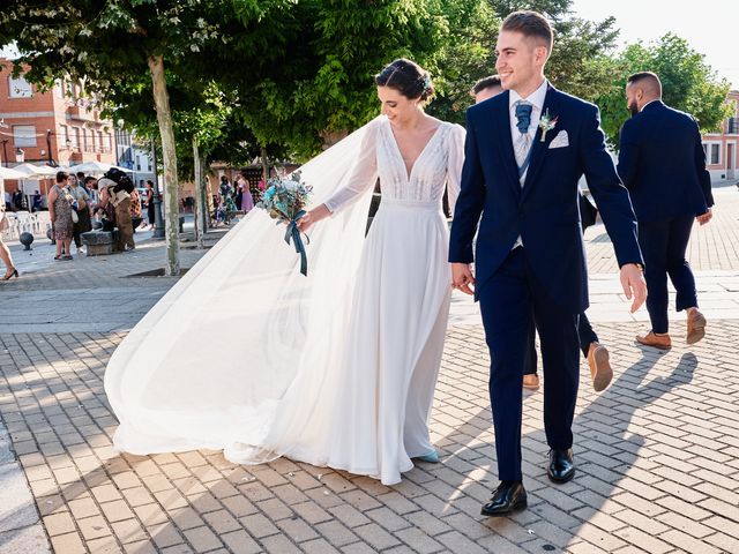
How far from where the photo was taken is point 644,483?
12.7 ft

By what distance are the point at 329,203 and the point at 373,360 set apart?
960 millimetres

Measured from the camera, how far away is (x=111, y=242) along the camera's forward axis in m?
19.0

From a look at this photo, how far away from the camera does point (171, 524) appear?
3.58m

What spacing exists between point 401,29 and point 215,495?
1132cm

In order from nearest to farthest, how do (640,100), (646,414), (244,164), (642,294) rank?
(642,294), (646,414), (640,100), (244,164)

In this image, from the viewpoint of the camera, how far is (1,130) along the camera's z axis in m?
57.9

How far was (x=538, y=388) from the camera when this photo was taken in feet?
18.7

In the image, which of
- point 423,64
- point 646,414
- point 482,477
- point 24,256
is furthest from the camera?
point 24,256

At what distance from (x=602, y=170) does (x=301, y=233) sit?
178 centimetres

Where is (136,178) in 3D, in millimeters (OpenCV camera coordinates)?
(-23302, -9888, 77750)

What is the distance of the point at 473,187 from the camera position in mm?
3713

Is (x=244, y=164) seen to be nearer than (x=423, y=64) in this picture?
No

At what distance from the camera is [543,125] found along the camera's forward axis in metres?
3.44

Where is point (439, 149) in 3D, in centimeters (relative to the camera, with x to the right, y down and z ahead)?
(38, -69, 417)

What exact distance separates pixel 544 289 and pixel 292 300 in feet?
5.58

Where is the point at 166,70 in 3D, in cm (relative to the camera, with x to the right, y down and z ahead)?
(-357, -364, 1370)

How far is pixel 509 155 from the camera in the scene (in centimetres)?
352

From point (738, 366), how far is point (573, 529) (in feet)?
11.2

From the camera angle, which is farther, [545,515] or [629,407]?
[629,407]

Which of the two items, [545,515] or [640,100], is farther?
[640,100]

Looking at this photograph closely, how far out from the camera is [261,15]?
11.6 m

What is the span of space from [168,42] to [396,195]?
27.8ft
